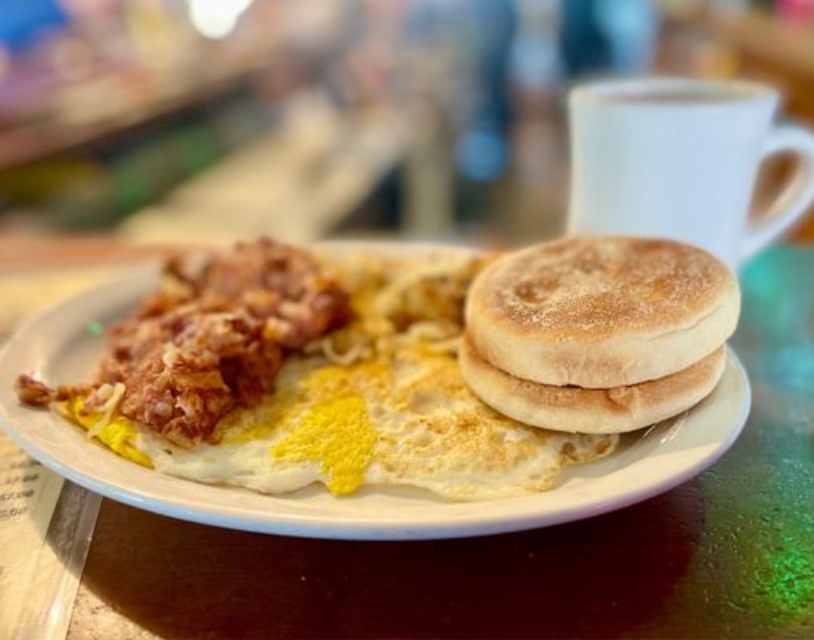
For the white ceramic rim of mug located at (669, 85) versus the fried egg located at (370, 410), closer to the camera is the fried egg.
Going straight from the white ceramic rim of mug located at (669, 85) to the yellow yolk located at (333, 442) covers 25.5 cm.
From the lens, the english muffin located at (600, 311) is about 37.3 cm away.
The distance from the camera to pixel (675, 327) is 36.4 cm.
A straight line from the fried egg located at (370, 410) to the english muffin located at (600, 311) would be 8.5 cm long.
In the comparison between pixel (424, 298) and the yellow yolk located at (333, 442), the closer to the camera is the yellow yolk located at (333, 442).
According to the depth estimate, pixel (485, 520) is 32.6 cm from the camera.
